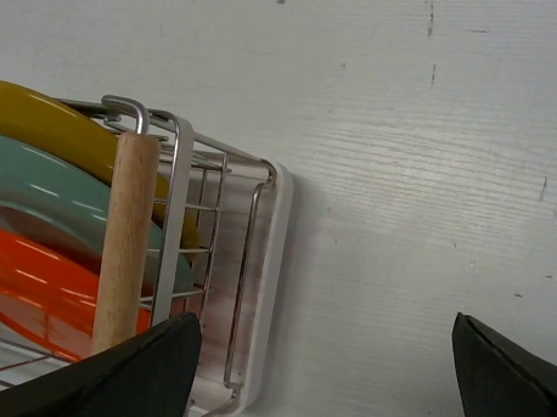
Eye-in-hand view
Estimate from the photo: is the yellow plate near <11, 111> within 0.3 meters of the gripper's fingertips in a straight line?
yes

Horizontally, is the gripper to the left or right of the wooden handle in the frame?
right

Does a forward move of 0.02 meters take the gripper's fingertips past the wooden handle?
no

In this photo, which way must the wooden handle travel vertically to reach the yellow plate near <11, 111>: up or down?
up

